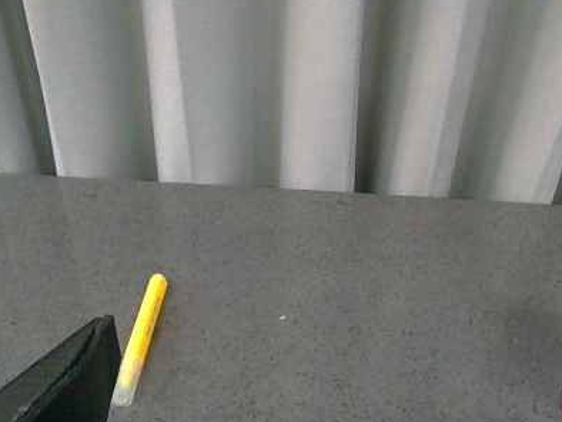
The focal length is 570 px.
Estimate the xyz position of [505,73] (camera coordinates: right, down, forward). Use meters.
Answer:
(0.250, -0.153, 0.631)

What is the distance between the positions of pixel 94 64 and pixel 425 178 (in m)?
0.393

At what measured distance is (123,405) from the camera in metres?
0.395

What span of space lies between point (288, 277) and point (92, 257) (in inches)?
7.54

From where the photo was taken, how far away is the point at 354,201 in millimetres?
670

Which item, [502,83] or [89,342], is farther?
[502,83]

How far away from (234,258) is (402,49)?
28.2 centimetres

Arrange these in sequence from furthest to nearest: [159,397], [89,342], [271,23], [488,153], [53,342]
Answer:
[488,153] > [271,23] > [53,342] > [159,397] > [89,342]

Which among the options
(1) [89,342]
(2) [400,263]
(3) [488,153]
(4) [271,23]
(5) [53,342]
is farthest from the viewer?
(3) [488,153]

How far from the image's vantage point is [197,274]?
0.531m

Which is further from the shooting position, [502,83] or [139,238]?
[502,83]

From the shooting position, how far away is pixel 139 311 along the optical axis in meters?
0.481

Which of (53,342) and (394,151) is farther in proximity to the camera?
(394,151)

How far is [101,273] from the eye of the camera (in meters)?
0.530

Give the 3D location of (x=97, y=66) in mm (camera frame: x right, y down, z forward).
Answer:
(-202, -160, 634)

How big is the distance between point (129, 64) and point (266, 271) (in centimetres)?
29.8

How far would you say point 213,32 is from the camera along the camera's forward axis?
0.595m

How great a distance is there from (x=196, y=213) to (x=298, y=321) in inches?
8.30

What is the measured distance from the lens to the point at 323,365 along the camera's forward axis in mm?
434

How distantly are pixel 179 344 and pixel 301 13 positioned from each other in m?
0.346

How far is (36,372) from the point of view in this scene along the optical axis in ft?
0.267

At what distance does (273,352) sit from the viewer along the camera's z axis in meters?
0.443

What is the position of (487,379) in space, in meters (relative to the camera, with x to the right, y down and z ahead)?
(0.156, 0.128, 0.425)
